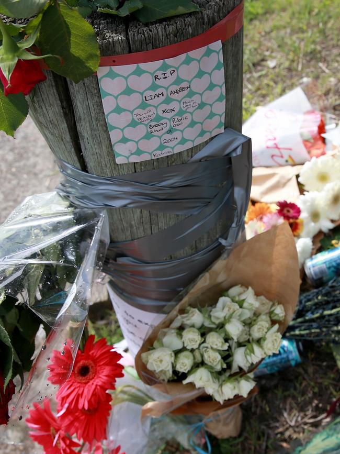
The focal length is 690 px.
Q1. Does the width of the paper note with heart pattern @ column 163, row 103 exceed 0.2m?
A1. No.

Q2. Camera distance of the pink gerbera daisy @ column 91, row 375?
A2. Its depth is about 0.954m.

Q3. Estimate the physical length of the pink gerbera daisy @ column 91, row 375 from the picture.
A3. About 0.099m.

